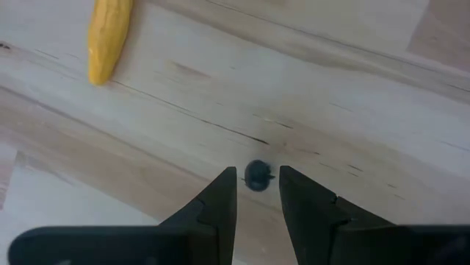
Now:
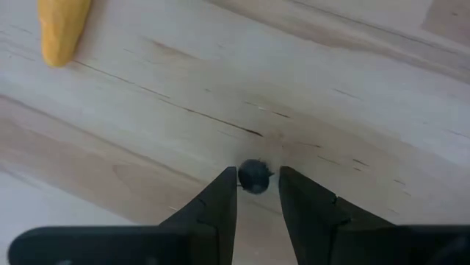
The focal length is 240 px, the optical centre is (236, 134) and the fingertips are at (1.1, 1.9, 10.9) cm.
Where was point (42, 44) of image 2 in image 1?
[89, 68]
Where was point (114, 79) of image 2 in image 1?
[143, 95]
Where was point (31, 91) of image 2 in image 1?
[75, 105]
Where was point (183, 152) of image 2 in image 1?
[198, 157]
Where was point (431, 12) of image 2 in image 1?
[414, 38]
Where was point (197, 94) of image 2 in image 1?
[212, 107]
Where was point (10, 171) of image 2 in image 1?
[55, 172]
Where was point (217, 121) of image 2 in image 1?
[228, 131]
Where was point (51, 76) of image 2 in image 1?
[92, 93]
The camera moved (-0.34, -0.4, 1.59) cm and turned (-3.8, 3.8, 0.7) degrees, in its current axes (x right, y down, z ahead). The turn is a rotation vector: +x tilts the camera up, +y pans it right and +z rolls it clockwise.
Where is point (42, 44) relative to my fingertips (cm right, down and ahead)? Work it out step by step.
Match in image 1: (89, 68)
Lens distortion: small
Corrected for the turn = (89, 68) rotated by (3.8, -3.8, -0.7) degrees = (62, 49)
Shift in x = 62 - 42 = 20 px
Pixels from centre = 62 - 236 = -174 px
Depth = (focal length * move right - pixels from centre * move ahead) / shift = (240 * (-0.34) - (-174) * 1.59) / 20 = (-81.6 - (-276.66)) / 20 = 195.06 / 20 = 9.8 cm
Right of the camera = (x - centre x) * depth / focal length = (42 - 236) * 9.8 / 240 = -7.9 cm
Down from the camera = (y - centre y) * depth / focal length = (44 - 134) * 9.8 / 240 = -3.7 cm
Offset = (right, down, depth) - fingertips = (-7.9, -3.7, 9.8) - (1.1, 1.9, 10.9) = (-9.0, -5.6, -1.1) cm
Is that point where the fingertips would close? no
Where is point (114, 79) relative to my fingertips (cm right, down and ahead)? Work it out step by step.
Match in image 1: (143, 95)
Lens distortion: small
Corrected for the turn = (143, 95) rotated by (3.8, -3.8, -0.7) degrees = (122, 78)
Shift in x = 122 - 114 = 8 px, too small to triangulate
Depth ≈ 11.0 cm
Right of the camera = (x - centre x) * depth / focal length = (114 - 236) * 11.0 / 240 = -5.6 cm
Down from the camera = (y - centre y) * depth / focal length = (79 - 134) * 11.0 / 240 = -2.5 cm
Offset = (right, down, depth) - fingertips = (-5.6, -2.5, 11.0) - (1.1, 1.9, 10.9) = (-6.7, -4.4, 0.1) cm
Is that point where the fingertips would close? no
